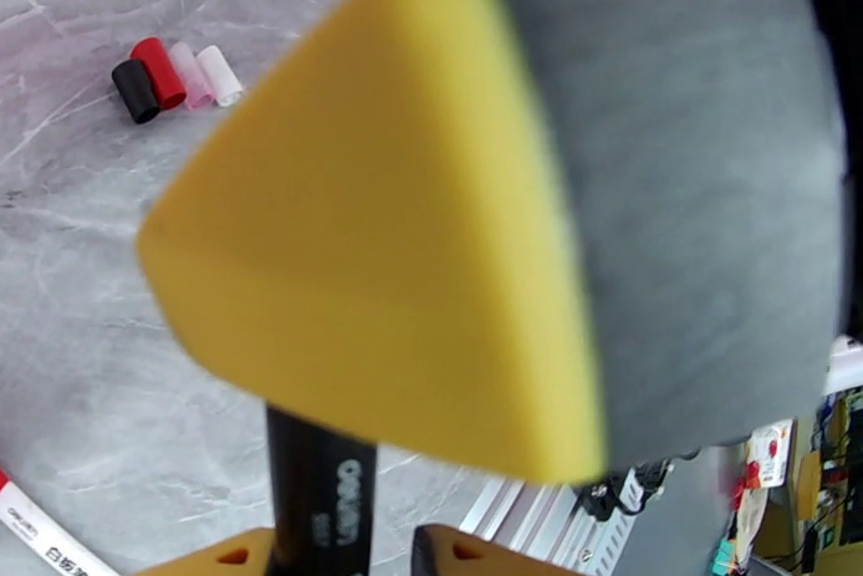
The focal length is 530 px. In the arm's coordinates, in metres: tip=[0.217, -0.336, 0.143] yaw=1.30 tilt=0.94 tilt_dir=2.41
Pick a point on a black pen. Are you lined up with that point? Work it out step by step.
Black pen: at (321, 520)
Where the gripper would land, going straight down: (188, 496)
Gap right in the picture ≈ -0.020 m (as if seen from straight overhead; perspective puts the point's pixel right of the landing spot)
Gap up in the picture ≈ 0.009 m (as if seen from straight overhead; perspective puts the point's pixel below the landing spot)
Picture right, in the arm's axes = (cos(yaw), sin(yaw)) = (cos(1.30), sin(1.30)) = (0.267, 0.964)
Picture up, in the arm's axes = (-sin(yaw), cos(yaw)) = (-0.964, 0.267)
Move = gap right · picture right + gap up · picture up = -0.020 · (0.267, 0.964) + 0.009 · (-0.964, 0.267) = (-0.014, -0.017) m
Goal = tip + move = (0.217, -0.336) + (-0.014, -0.017) = (0.203, -0.353) m
Distance to move = √((-0.014)² + (-0.017)²) = 0.022 m
Lined up (within 0.02 m)? 0.022 ≥ 0.02, so no
